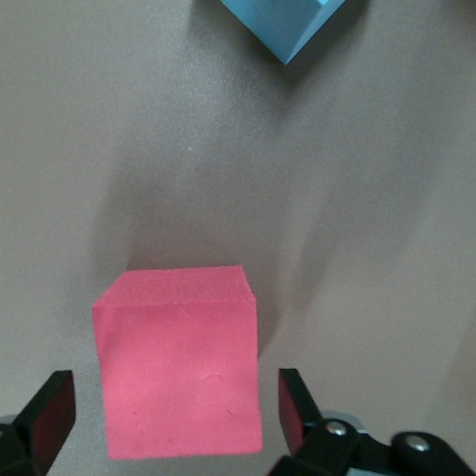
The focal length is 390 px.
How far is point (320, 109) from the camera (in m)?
0.184
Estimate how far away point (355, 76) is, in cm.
18.2
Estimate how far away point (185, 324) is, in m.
0.136
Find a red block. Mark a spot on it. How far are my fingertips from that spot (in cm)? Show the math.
Where the fingertips would meet: pixel (176, 379), depth ≈ 16.4 cm
Red block: pixel (177, 363), depth ≈ 13.8 cm
Ahead = object depth − fingertip depth = 13.8 − 16.4 = -2.6 cm
Right of the fingertips ≈ 0.2 cm
Down from the fingertips ≈ -1.5 cm
Straight-line distance = √(ahead² + right² + down²) = √((-2.6)² + 0.2² + (-1.5)²) = 3.0 cm
